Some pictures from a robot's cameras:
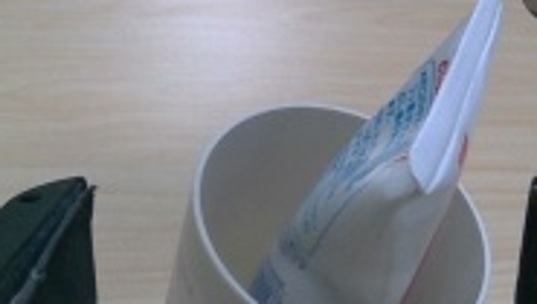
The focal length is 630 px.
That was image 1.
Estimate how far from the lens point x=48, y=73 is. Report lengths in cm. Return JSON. {"value_cm": 29.2}
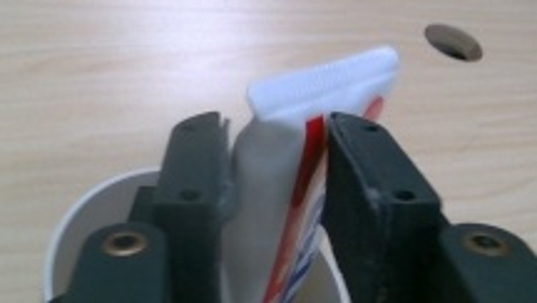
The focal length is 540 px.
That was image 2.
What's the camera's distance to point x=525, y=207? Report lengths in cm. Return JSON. {"value_cm": 33.3}
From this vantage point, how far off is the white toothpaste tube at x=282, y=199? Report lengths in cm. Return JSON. {"value_cm": 10.1}
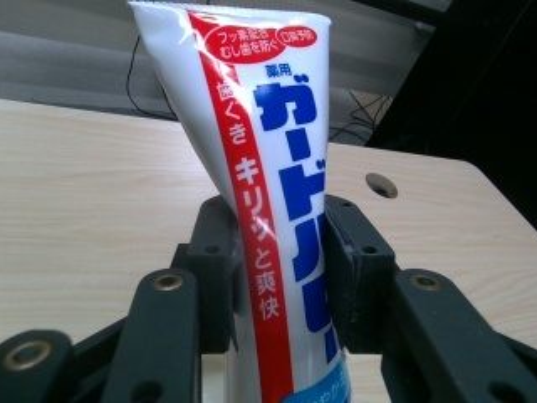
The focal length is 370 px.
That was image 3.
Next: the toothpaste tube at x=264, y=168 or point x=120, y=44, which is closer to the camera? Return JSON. {"value": "toothpaste tube at x=264, y=168"}
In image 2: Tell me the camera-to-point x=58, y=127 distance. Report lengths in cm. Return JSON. {"value_cm": 28.1}
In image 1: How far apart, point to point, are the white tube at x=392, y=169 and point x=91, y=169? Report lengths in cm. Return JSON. {"value_cm": 18.6}
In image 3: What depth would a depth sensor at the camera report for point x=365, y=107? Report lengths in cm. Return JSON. {"value_cm": 228.4}
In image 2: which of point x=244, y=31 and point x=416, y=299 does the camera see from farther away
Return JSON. {"value": "point x=244, y=31"}
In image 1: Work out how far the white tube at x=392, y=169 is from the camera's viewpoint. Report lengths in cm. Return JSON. {"value_cm": 10.2}
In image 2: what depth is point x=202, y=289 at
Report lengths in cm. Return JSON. {"value_cm": 7.9}
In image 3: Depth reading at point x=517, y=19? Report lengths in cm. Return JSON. {"value_cm": 116.6}
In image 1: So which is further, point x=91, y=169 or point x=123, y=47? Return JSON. {"value": "point x=123, y=47"}
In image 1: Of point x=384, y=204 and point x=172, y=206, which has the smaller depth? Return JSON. {"value": "point x=384, y=204"}
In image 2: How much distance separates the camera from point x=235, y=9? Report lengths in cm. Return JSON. {"value_cm": 40.3}
